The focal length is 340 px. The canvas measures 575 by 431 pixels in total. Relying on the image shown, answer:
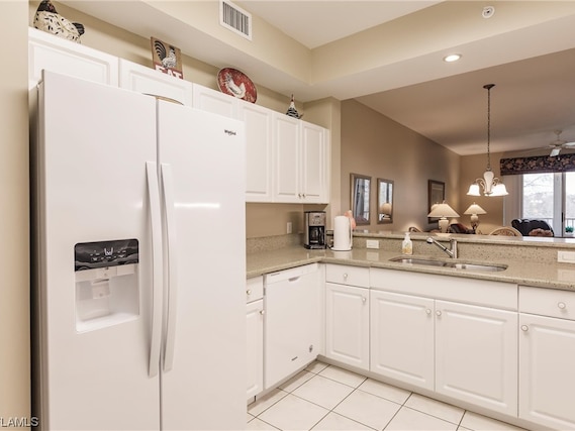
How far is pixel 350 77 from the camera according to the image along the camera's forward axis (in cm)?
287

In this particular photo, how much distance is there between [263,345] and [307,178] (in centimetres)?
154

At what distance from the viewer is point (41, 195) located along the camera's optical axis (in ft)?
3.59

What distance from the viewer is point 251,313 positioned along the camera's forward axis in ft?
6.73

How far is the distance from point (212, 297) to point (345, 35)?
7.84ft

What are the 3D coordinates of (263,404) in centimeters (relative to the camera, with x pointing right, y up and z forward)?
(-15, -121, 220)

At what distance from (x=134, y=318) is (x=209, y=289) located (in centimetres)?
34

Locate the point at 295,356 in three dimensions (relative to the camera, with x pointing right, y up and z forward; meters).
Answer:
(0.06, -0.99, 2.41)

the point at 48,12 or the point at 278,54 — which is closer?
the point at 48,12

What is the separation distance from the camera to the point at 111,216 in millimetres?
1219

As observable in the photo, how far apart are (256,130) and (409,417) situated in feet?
7.07

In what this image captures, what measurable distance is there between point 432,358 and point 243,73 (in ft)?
8.20

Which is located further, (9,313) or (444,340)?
(444,340)

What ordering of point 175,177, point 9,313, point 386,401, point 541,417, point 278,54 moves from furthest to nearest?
point 278,54 → point 386,401 → point 541,417 → point 175,177 → point 9,313

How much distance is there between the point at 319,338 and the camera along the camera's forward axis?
8.69 ft

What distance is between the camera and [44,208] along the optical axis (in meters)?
1.08

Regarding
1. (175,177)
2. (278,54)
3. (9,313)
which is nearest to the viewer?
(9,313)

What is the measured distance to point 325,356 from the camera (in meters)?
2.64

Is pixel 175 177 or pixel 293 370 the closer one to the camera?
pixel 175 177

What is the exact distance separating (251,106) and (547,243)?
7.40 ft

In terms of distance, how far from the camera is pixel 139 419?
1.31m

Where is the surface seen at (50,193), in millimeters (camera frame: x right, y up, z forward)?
(-740, 69, 1088)

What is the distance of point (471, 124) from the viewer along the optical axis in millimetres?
5623
